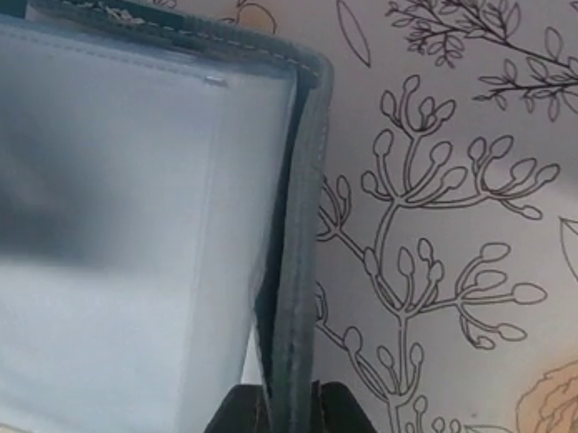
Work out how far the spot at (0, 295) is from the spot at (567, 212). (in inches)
4.4
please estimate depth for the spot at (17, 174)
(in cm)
13.6
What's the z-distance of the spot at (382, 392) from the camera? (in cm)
15.1
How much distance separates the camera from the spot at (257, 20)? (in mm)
144
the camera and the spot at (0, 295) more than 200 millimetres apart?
no
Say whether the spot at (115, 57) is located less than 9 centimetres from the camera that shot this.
no
